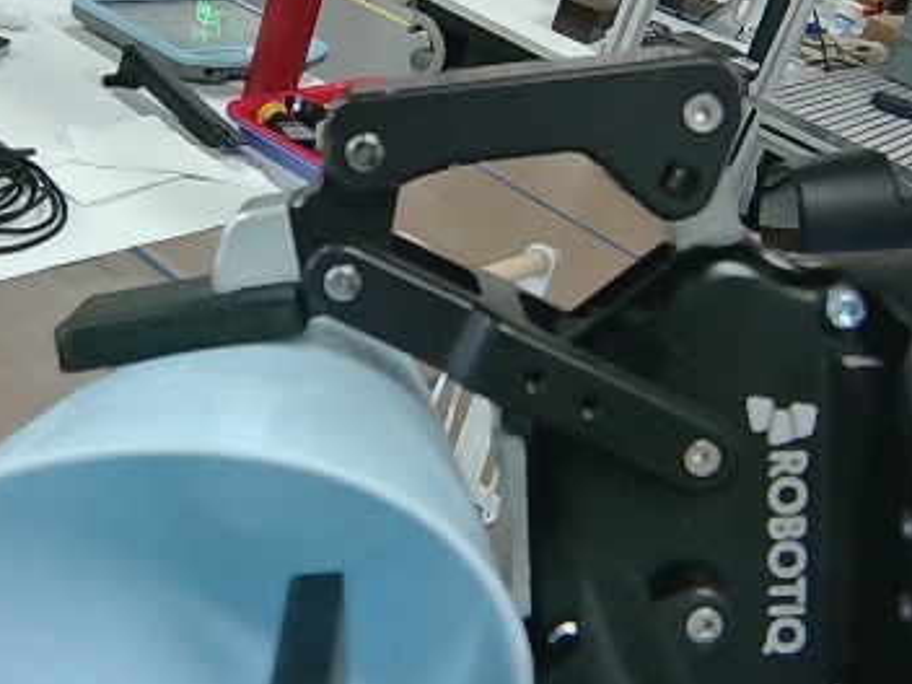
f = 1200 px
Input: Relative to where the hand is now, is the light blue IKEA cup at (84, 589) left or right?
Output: Left
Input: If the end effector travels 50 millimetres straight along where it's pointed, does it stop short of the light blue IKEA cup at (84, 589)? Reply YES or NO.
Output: NO
